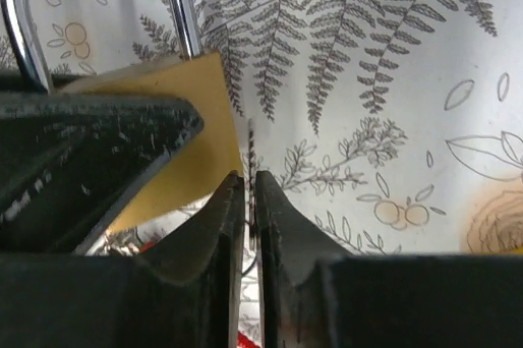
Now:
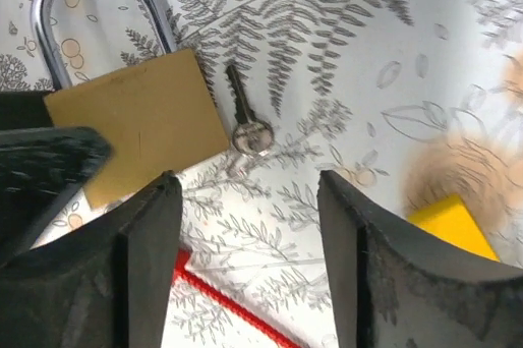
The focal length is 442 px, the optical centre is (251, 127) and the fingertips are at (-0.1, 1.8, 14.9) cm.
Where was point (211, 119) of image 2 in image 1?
[235, 132]
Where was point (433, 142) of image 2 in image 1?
[508, 182]
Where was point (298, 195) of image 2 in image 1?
[333, 228]
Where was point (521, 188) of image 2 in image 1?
out of view
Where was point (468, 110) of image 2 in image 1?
out of view
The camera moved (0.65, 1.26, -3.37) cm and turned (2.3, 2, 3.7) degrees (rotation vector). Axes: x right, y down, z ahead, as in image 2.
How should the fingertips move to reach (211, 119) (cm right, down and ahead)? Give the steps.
Same point in image 1: (235, 132)
Lens distortion: small
With the camera's turn undone = (235, 132) rotated by (-2.3, -2, -3.7) degrees = (220, 151)
Disparity in y = 151 - 119 = 32 px
Pixels from centre = 151 - 127 = 24 px
Depth = (focal length * move down - pixels from centre * move ahead) / disparity = (442 * 1.26 - 24 * (-3.37)) / 32 = (556.92 - (-80.88)) / 32 = 637.8 / 32 = 19.9 cm
Right of the camera = (x - centre x) * depth / focal length = (211 - 251) * 19.9 / 442 = -1.8 cm
Down from the camera = (y - centre y) * depth / focal length = (119 - 127) * 19.9 / 442 = -0.4 cm
From the fingertips = (right, down, depth) - fingertips = (-1.8, -0.4, 19.9) - (-0.1, 1.8, 14.9) = (-1.7, -2.2, 5.0) cm
Between the fingers? no
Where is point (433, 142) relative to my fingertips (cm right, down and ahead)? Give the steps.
Same point in image 1: (508, 182)
Lens distortion: small
With the camera's turn undone = (508, 182) rotated by (-2.3, -2, -3.7) degrees = (492, 183)
Disparity in x = 492 - 433 = 59 px
Pixels from centre = 492 - 251 = 241 px
Depth = (focal length * move right - pixels from centre * move ahead) / disparity = (442 * 0.65 - 241 * (-3.37)) / 59 = (287.3 - (-812.17)) / 59 = 1099.47 / 59 = 18.6 cm
Right of the camera = (x - centre x) * depth / focal length = (433 - 251) * 18.6 / 442 = 7.7 cm
Down from the camera = (y - centre y) * depth / focal length = (142 - 127) * 18.6 / 442 = 0.6 cm
From the fingertips = (right, down, depth) - fingertips = (7.7, 0.6, 18.6) - (-0.1, 1.8, 14.9) = (7.8, -1.2, 3.7) cm
Between the fingers? no
